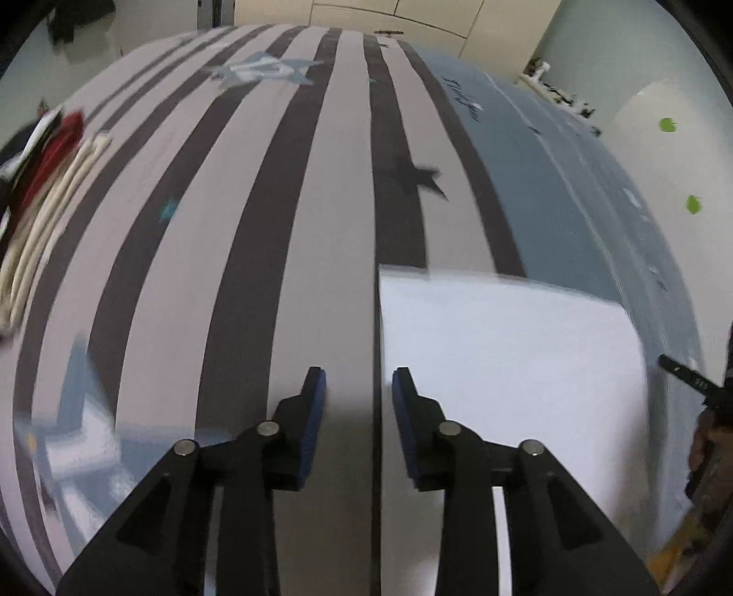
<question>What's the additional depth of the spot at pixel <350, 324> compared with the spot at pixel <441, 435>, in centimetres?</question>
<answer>8.3</answer>
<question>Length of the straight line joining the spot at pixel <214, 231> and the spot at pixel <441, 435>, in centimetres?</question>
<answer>17.8</answer>
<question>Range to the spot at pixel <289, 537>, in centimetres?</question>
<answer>9.6</answer>
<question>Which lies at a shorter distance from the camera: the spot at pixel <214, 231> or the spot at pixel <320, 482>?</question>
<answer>spot at pixel <320, 482></answer>
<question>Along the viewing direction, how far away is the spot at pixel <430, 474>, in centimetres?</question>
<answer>6.4</answer>
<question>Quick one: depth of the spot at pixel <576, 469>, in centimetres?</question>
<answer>12.8</answer>
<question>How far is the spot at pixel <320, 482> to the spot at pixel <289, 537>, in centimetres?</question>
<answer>3.5</answer>
